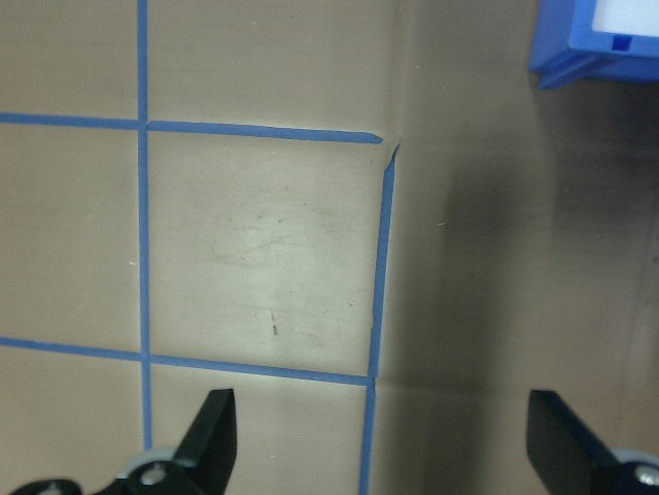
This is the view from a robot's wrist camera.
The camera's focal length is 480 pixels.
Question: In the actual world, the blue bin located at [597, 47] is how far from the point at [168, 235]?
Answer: 39.4 centimetres.

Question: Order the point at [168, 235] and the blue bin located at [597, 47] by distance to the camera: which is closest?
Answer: The blue bin located at [597, 47].

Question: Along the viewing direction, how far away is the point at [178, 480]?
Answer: 10.1 centimetres.

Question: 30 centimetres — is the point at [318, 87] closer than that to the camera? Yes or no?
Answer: No.

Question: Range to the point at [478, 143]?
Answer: 42.9 centimetres.

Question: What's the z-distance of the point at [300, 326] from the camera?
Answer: 47.9 centimetres.

